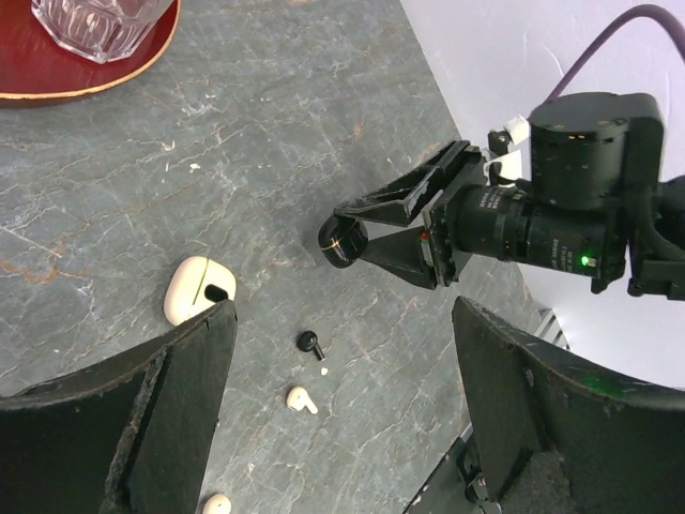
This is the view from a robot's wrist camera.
which of point (514, 313) and point (178, 205) does the camera see from farther away
Answer in a sentence.
Answer:
That's point (514, 313).
Please identify which of point (113, 346) and point (48, 392) is nearest the camera. Answer in a sentence.
Answer:
That's point (48, 392).
Is the distance from the camera to point (332, 152) smaller than the distance from the camera to point (526, 449)?
Answer:
No.
